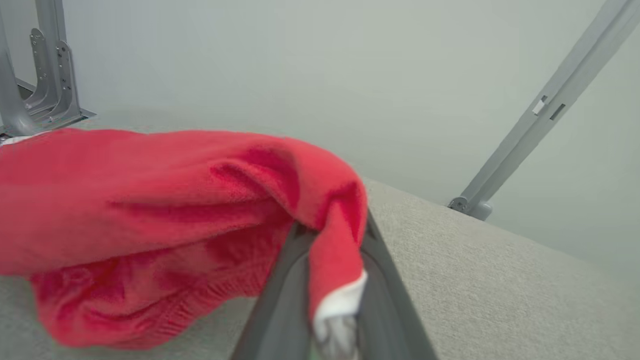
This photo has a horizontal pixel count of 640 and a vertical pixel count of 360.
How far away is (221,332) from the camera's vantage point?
179 mm

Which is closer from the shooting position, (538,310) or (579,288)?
(538,310)

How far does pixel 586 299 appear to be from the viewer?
30.6 centimetres

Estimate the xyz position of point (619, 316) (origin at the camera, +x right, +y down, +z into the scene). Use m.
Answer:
(0.332, 0.152, 0.307)

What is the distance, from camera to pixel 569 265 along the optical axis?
0.348 m

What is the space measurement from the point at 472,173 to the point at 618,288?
0.266m

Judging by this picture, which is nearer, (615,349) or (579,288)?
(615,349)

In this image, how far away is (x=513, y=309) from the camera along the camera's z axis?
0.852ft

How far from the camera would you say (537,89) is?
46.2 centimetres

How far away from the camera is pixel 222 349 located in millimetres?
171

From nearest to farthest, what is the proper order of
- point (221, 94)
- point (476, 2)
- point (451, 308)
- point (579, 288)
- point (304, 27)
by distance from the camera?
point (451, 308) < point (579, 288) < point (476, 2) < point (304, 27) < point (221, 94)

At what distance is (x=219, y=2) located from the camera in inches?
19.81

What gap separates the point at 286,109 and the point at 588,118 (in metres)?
0.519

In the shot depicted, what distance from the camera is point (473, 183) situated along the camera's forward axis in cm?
55.8

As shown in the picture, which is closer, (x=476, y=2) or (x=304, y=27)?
(x=476, y=2)

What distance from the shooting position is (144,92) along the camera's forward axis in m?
0.626

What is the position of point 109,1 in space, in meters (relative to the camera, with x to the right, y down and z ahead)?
(-0.386, -0.329, 0.535)

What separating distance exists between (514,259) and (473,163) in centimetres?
26.7

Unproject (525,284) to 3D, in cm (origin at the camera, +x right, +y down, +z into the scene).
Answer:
(20.8, 10.6, 29.2)

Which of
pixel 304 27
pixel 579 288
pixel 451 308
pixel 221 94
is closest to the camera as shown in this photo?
pixel 451 308

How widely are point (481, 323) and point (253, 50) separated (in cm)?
52.1

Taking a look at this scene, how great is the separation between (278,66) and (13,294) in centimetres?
47.5

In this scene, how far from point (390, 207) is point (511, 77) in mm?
329
